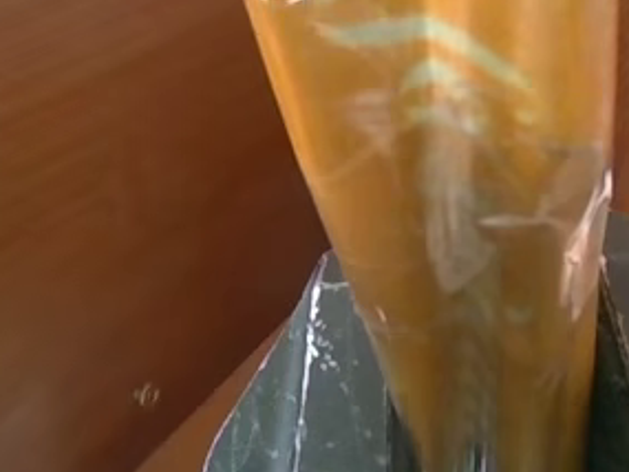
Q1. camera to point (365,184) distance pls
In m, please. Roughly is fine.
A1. 0.06 m, roughly.

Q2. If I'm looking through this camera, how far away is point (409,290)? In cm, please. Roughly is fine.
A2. Estimated at 6 cm.

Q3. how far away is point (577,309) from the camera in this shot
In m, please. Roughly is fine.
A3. Its depth is about 0.06 m.

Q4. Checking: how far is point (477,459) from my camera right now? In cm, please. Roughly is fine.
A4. I'd estimate 7 cm.

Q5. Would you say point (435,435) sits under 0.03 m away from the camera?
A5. no

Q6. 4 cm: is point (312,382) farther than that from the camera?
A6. yes

